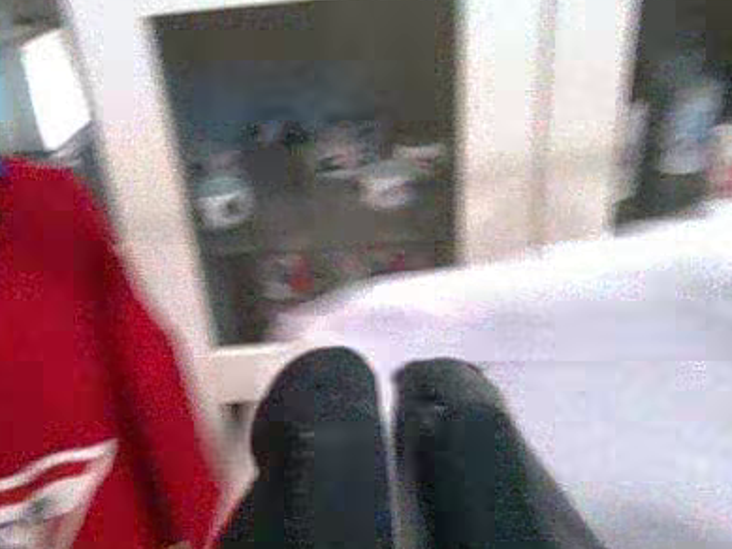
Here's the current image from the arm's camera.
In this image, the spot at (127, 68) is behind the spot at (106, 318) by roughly 218 mm.
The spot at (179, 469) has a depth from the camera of 435 mm.
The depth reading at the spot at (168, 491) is 439 mm.
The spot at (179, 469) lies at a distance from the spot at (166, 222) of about 338 mm.
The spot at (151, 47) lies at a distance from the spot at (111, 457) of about 343 mm.
